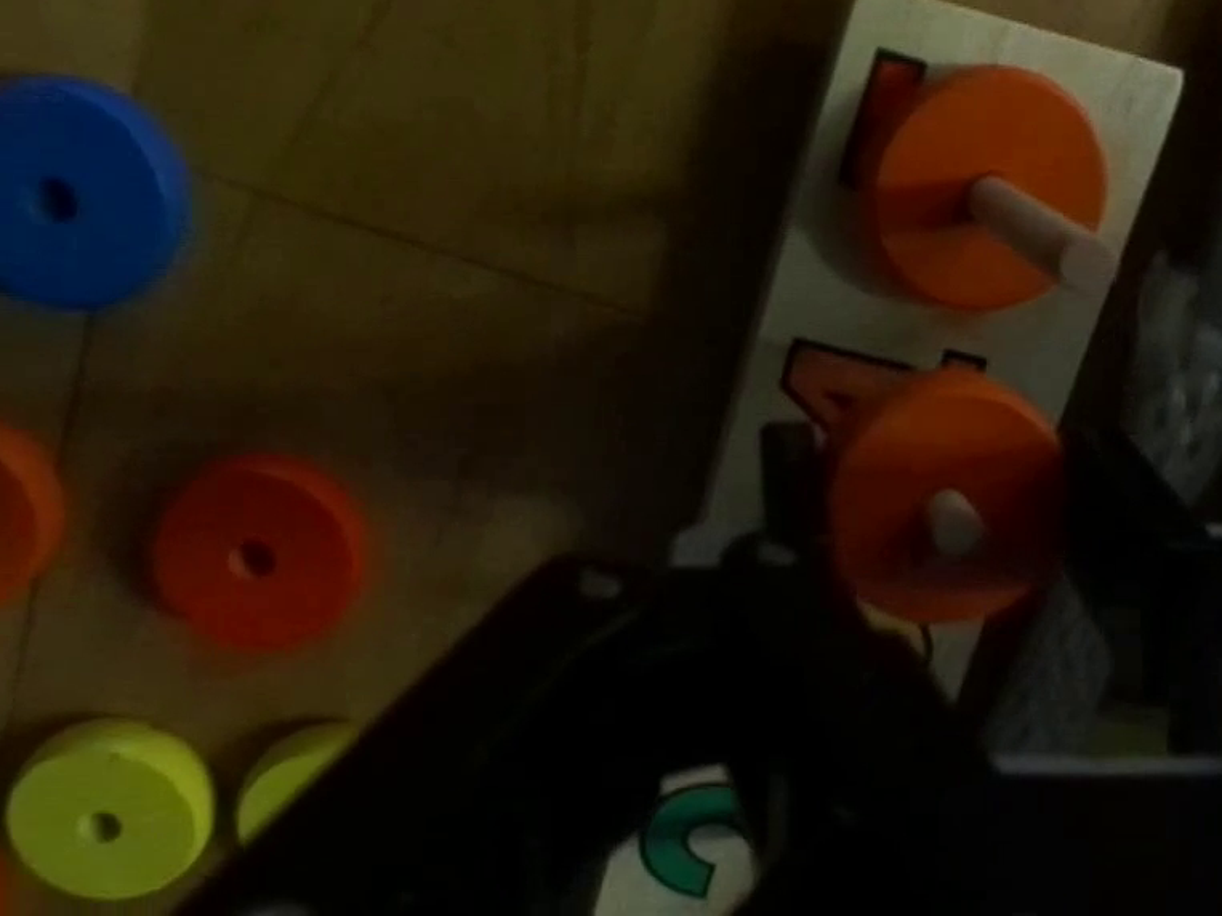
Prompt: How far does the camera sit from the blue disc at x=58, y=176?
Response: 19.0 cm.

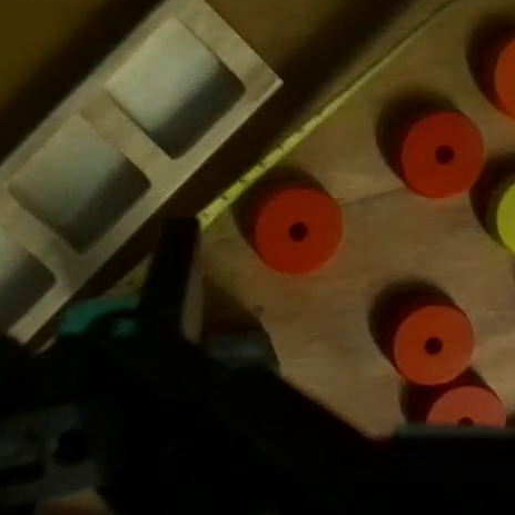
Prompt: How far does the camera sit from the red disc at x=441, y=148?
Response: 33.3 cm.

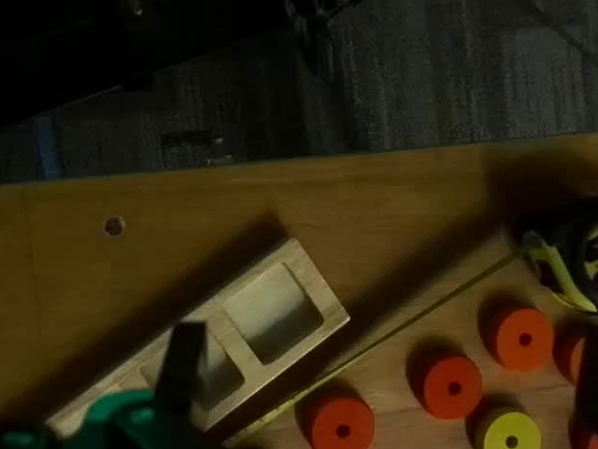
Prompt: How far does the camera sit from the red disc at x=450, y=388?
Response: 38.6 cm.

